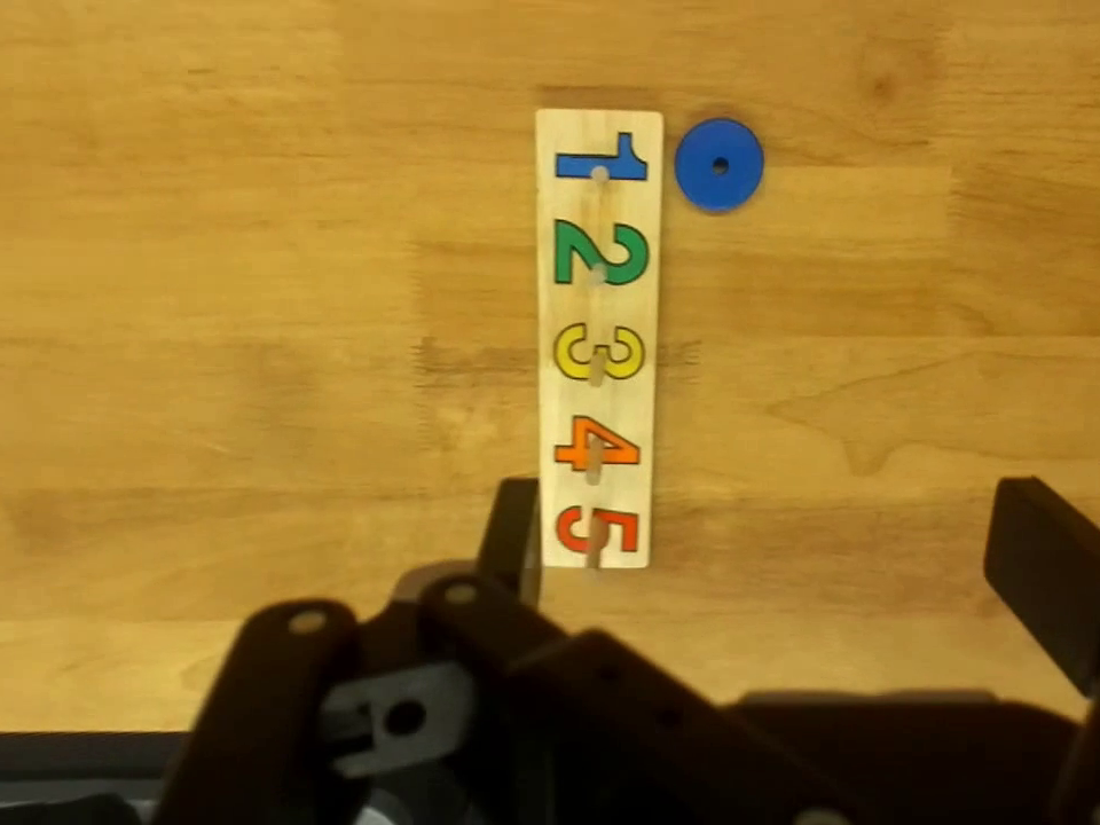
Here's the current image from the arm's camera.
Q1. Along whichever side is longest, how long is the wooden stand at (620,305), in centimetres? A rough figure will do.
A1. approximately 22 centimetres

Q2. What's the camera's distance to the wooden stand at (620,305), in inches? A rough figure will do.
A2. approximately 15 inches

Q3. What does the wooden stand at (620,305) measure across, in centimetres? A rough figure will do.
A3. approximately 6 centimetres

